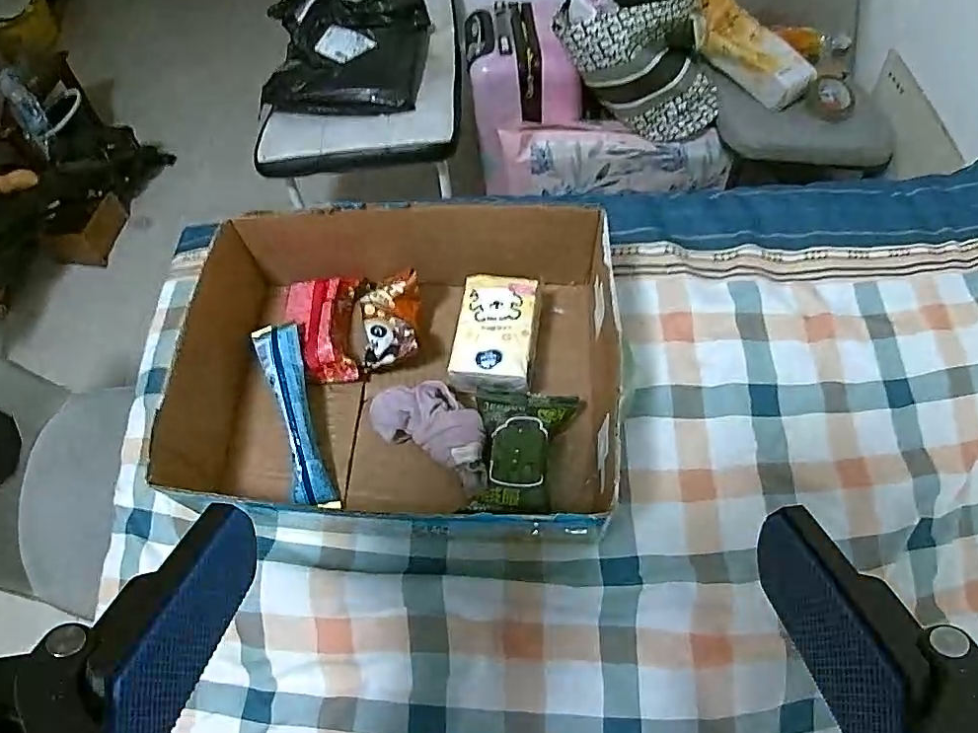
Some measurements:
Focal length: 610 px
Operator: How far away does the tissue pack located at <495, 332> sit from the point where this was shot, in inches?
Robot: 19.9
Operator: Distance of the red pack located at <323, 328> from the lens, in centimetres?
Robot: 53.2
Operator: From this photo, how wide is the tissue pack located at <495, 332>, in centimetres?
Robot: 6.8
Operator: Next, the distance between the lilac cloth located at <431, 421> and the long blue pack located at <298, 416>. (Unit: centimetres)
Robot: 11.6
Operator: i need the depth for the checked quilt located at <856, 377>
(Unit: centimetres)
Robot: 51.4
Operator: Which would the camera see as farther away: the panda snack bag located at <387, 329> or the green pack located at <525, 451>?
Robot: panda snack bag
